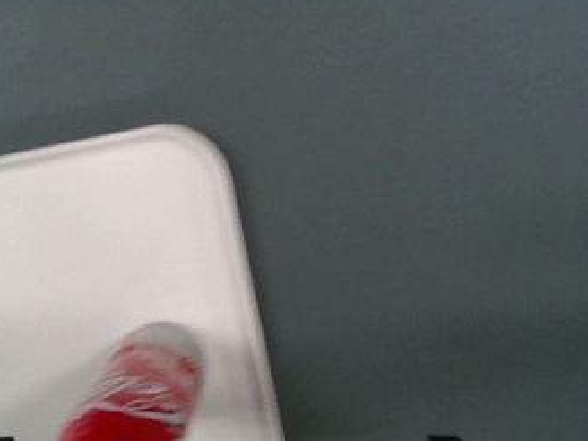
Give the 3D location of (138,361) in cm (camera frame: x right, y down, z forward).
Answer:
(-7.4, 6.7, 32.5)

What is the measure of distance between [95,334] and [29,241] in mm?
62

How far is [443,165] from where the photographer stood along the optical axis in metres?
0.374

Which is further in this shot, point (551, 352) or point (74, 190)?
point (551, 352)

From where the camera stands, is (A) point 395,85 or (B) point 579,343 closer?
(A) point 395,85

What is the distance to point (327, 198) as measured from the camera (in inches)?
14.72

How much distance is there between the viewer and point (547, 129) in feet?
1.229

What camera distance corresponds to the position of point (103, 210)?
1.193ft

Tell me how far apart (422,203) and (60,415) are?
0.758ft

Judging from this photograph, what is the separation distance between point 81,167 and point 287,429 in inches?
7.27

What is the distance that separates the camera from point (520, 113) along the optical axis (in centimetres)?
37.2

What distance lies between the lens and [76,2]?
352mm

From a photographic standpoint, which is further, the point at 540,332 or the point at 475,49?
the point at 540,332

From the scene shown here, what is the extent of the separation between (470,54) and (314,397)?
0.205 m

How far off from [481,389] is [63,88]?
28.2 cm

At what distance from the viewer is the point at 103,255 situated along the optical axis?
367 millimetres

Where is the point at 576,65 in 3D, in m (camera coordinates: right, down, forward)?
(0.148, -0.082, 0.370)

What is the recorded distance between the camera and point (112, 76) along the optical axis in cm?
35.8

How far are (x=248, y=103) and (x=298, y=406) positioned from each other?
0.559ft

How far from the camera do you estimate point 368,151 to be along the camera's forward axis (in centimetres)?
37.1

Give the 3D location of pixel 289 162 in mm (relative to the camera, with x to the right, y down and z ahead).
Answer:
(-3, -31, 370)
